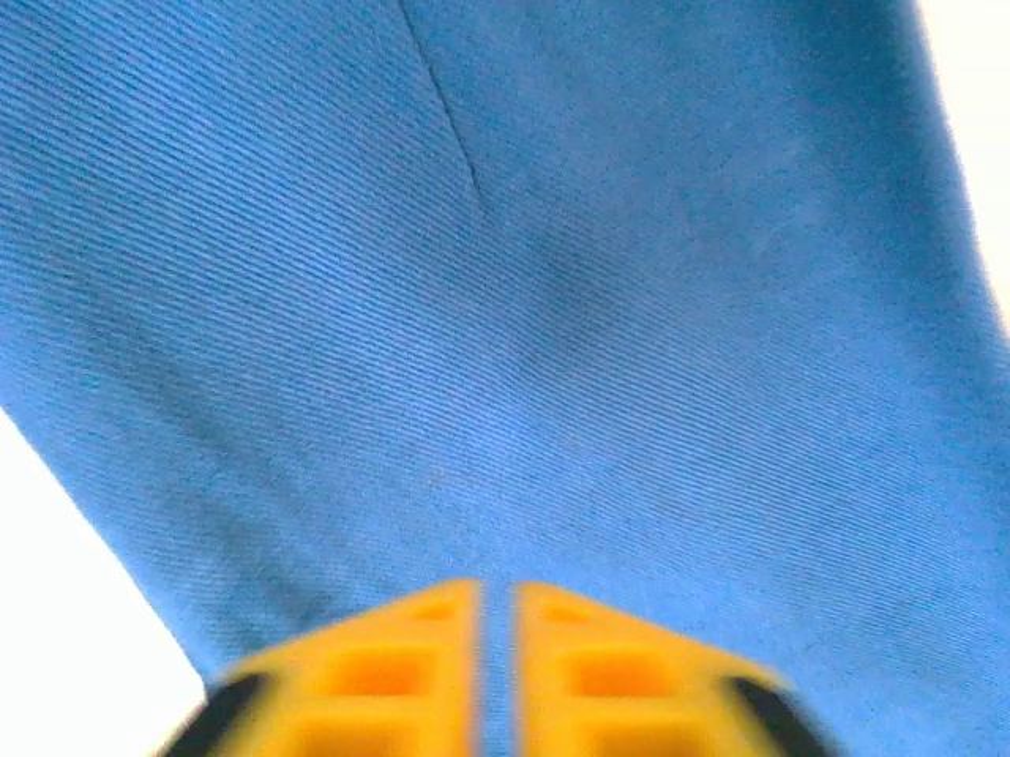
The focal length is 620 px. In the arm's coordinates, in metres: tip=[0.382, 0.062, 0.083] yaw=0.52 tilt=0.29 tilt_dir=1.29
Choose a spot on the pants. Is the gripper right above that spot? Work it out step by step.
Pants: pixel (633, 316)
Where the gripper would land: (451, 476)
Error right in the picture ≈ 0.042 m
Error up in the picture ≈ 0.036 m
Picture right, in the arm's axes = (cos(yaw), sin(yaw)) = (cos(0.52), sin(0.52)) = (0.868, 0.497)
Picture up, in the arm's axes = (-sin(yaw), cos(yaw)) = (-0.497, 0.868)
Move = error right * picture right + error up * picture up = 0.042 * (0.868, 0.497) + 0.036 * (-0.497, 0.868) = (0.019, 0.052) m
New position = tip + move = (0.382, 0.062) + (0.019, 0.052) = (0.401, 0.114) m
Length of the move = sqrt(0.019^2 + 0.052^2) = 0.055 m
Lined up (within 0.02 m)? 0.055 >= 0.02, so no
